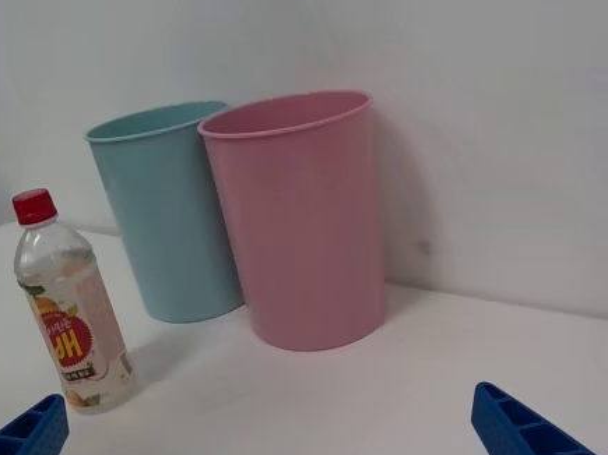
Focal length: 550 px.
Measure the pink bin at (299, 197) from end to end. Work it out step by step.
Physical size ≈ 26.4 cm
Edge pixels: (282, 96), (311, 349)
Size in the image = √((311 - 282)² + (349 - 96)²) = 255 px
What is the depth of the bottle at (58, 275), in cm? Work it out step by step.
Physical size ≈ 20.7 cm
Edge pixels: (30, 191), (103, 408)
Size in the image = √((103 - 30)² + (408 - 191)²) = 229 px
Distance = focal length × physical size / size in the image = 550 × 20.7 / 229 = 49.7 cm
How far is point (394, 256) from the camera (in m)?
0.61
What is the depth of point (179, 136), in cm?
54.1
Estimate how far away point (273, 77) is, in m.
0.61
